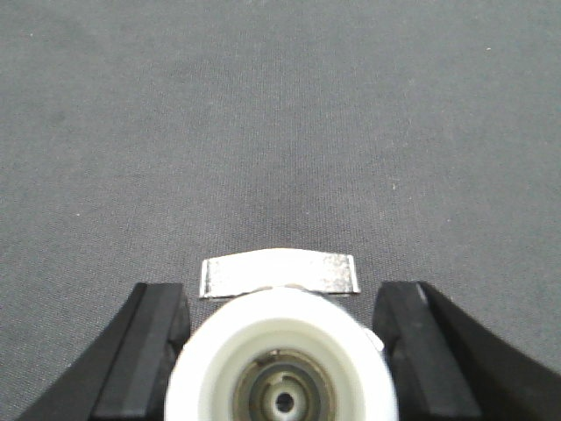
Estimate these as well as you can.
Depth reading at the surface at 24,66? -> 46.0 centimetres
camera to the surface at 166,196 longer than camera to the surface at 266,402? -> Yep
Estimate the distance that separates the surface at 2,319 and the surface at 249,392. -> 34.4 centimetres
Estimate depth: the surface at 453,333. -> 8.5 centimetres
